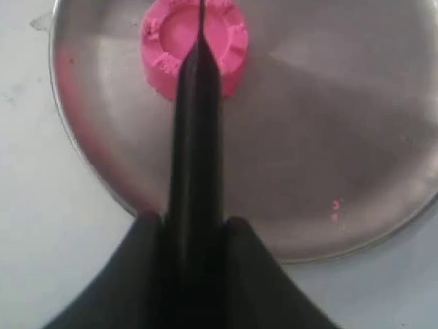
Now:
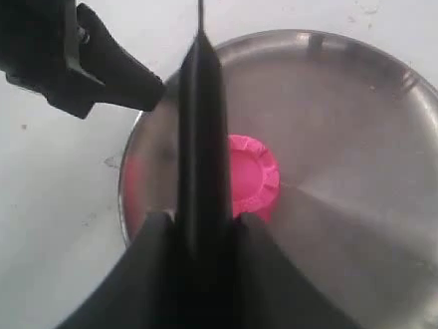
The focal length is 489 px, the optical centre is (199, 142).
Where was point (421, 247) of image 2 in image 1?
[414, 103]
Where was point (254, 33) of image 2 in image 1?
out of view
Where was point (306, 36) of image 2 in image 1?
out of view
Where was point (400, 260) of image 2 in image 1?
[391, 119]
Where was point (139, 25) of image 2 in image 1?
out of view
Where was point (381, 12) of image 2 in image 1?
out of view
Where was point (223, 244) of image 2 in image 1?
on the gripper
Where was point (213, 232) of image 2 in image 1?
on the gripper
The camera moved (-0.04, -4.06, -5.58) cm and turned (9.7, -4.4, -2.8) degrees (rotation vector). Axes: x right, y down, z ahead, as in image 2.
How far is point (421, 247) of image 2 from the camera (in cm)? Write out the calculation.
Match in image 1: (414, 103)
Lens distortion: small
Corrected for the turn = (414, 103) rotated by (-9.7, 4.4, 2.8) degrees = (461, 198)
Shift in y = 198 - 247 = -49 px
Pixels from centre = 198 - 142 = 56 px
Depth = (focal length * move down - pixels from centre * move ahead) / shift = (489 * (-4.06) - 56 * (-5.58)) / (-49) = (-1985.34 - (-312.48)) / (-49) = -1672.86 / (-49) = 34.1 cm
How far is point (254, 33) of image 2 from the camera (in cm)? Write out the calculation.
Match in image 1: out of view, so can't triangulate
Depth: about 45.0 cm
